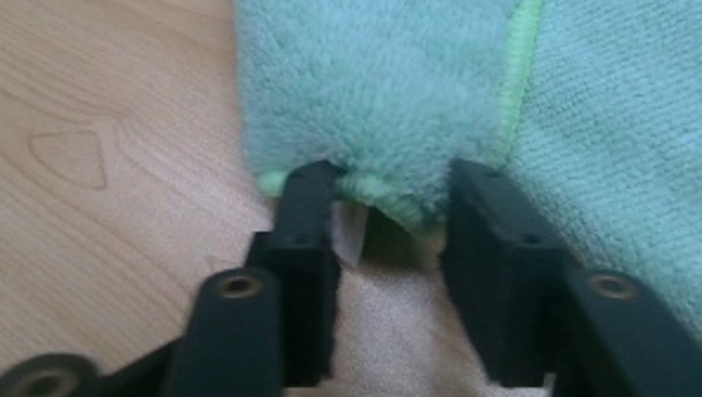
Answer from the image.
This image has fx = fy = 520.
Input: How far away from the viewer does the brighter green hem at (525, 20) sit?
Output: Approximately 11 centimeters.
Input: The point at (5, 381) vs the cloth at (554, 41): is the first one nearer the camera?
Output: yes
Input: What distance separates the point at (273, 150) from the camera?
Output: The camera is 11 centimeters from the point at (273, 150).
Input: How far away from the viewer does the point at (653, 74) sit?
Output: Roughly 10 centimeters.
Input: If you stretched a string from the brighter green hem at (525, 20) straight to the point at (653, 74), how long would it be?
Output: roughly 3 centimeters
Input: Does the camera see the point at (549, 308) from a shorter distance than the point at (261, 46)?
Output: yes
